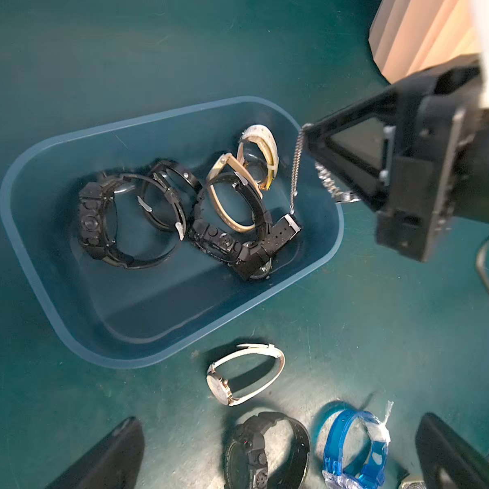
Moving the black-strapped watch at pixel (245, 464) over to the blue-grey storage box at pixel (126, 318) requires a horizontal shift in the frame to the left.
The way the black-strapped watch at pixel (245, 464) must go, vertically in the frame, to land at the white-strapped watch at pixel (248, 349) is up.
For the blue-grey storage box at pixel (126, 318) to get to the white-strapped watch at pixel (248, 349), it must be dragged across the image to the right.
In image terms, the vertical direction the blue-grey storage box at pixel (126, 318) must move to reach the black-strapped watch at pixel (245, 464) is down.
